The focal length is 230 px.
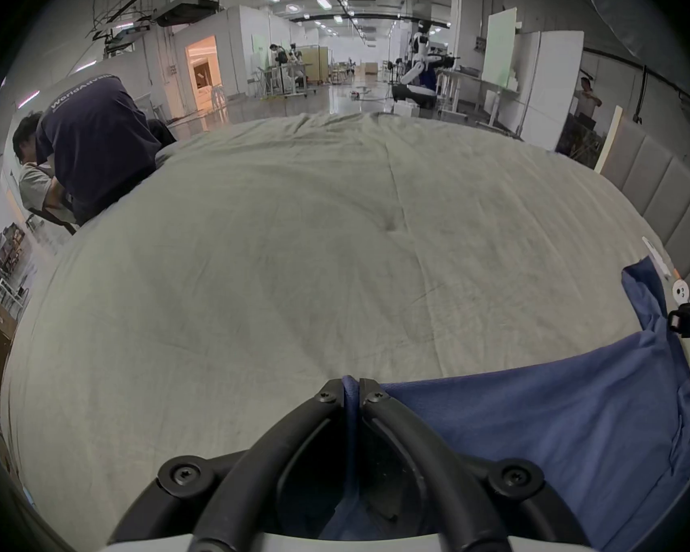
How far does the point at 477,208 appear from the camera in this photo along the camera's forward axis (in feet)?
0.884

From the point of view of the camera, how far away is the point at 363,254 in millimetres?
217

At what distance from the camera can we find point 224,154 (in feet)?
1.443

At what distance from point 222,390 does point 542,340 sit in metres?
0.268

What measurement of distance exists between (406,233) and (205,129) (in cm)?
447.9

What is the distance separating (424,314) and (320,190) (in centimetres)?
21.2

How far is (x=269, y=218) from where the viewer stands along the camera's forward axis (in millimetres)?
260

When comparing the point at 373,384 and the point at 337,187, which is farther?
the point at 337,187

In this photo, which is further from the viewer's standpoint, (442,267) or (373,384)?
(442,267)

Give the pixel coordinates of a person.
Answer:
[87,146]

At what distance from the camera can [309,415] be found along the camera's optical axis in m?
0.075

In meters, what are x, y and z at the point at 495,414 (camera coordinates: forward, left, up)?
(0.115, -0.101, -0.093)

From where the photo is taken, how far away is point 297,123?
545mm

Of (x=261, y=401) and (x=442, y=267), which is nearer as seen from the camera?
(x=261, y=401)

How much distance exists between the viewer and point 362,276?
0.201 m

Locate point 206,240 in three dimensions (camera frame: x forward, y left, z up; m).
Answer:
(0.243, 0.166, 0.043)

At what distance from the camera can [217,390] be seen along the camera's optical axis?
138mm

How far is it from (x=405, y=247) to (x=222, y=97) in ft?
21.738
